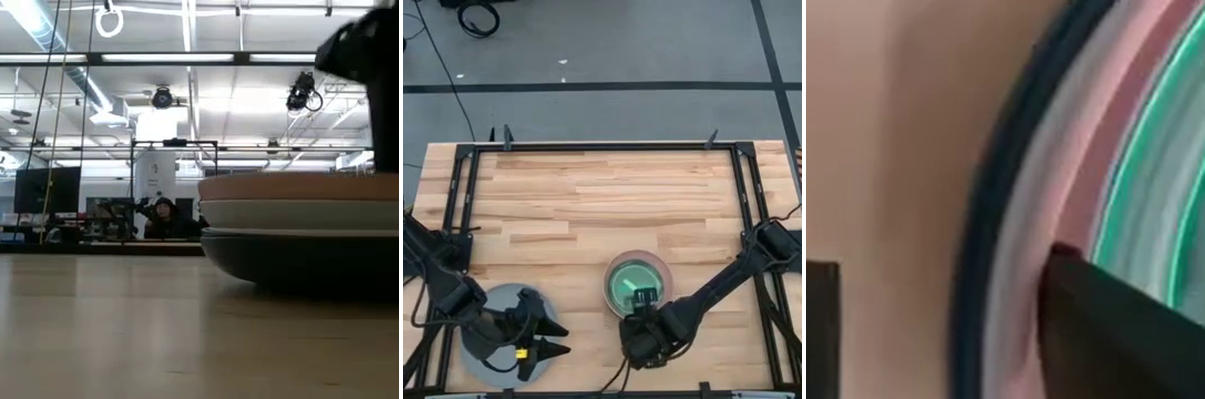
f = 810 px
Q1. Does the surface at (909,43) lie beyond 7 cm of the camera?
A1. Yes.

Q2. If you stretched a string from the surface at (909,43) straight to the surface at (1181,370), how long would it be? Answer in a sentence.
A2. The 3D distance between the surface at (909,43) and the surface at (1181,370) comes to 9.2 cm.

Q3. So how far away from us is the surface at (1121,128) in this picture? Answer in a sentence.
A3. The estimated depth of the surface at (1121,128) from the camera is 11.6 cm.

Q4. At what distance from the camera does the surface at (937,300) appear? Answer in a sentence.
A4. The camera depth at the surface at (937,300) is 16.0 cm.

Q5. Depth to the surface at (867,325), please. Answer in a sentence.
A5. Seen from the camera, the surface at (867,325) lies at a depth of 15.7 cm.

Q6. Guess how far the surface at (1181,370) is from the lens. Answer in a sentence.
A6. The camera depth at the surface at (1181,370) is 7.6 cm.

